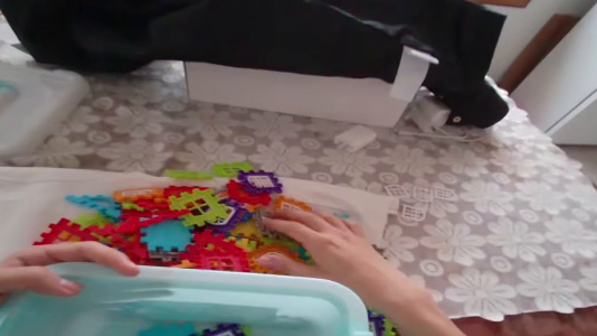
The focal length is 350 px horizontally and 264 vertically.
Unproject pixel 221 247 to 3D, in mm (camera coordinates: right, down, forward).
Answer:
(-81, 107, 352)

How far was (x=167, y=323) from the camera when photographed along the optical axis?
0.297 metres

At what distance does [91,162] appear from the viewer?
46.8 centimetres

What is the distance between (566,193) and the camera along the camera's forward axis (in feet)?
1.973

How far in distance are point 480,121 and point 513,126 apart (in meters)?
0.123

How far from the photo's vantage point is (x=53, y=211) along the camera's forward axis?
0.376 metres

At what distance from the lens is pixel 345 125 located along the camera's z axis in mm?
647

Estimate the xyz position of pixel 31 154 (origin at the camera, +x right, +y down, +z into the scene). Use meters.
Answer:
(-0.326, -0.018, 0.454)

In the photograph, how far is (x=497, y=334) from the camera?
35.3cm

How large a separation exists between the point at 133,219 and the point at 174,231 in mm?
42

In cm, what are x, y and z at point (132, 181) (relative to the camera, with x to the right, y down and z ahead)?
(-19.1, 2.2, 41.9)

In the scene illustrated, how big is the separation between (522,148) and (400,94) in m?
0.319

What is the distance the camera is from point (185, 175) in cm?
43.8

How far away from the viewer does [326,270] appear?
1.011 ft

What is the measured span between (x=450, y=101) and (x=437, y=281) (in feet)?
1.251

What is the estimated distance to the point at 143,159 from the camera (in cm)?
49.0
